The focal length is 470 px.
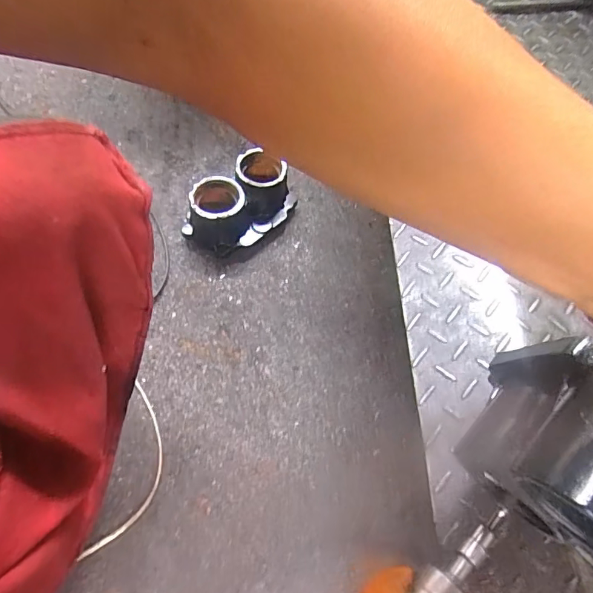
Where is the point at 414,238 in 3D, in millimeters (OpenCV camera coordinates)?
(133, -66, 536)

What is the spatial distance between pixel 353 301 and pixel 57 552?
526 mm

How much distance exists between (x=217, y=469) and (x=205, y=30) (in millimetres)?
591

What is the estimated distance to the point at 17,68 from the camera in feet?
3.172

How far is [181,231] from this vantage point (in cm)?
82.9

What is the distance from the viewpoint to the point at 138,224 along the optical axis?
0.419 m

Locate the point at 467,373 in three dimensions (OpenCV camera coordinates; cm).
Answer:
(16.3, 7.3, 45.3)

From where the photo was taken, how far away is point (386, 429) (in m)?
0.696

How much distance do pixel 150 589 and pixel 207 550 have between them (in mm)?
77

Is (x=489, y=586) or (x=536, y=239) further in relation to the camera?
(x=489, y=586)

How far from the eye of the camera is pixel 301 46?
166 millimetres

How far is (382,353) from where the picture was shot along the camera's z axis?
74.5 centimetres

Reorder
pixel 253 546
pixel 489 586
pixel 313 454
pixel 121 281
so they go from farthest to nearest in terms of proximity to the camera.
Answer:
pixel 313 454 > pixel 253 546 > pixel 121 281 > pixel 489 586

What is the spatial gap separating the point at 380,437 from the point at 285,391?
0.507 ft

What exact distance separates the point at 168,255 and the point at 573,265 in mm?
708

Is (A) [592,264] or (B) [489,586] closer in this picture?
(A) [592,264]

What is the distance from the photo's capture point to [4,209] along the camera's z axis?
0.334 m

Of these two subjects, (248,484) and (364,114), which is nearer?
(364,114)

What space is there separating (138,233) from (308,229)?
474 millimetres

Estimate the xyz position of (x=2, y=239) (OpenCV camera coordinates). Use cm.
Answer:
(-21.3, -4.1, 34.3)

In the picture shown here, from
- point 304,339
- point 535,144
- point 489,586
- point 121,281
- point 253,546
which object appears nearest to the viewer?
point 535,144

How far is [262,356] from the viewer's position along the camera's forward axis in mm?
734

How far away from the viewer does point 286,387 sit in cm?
71.2
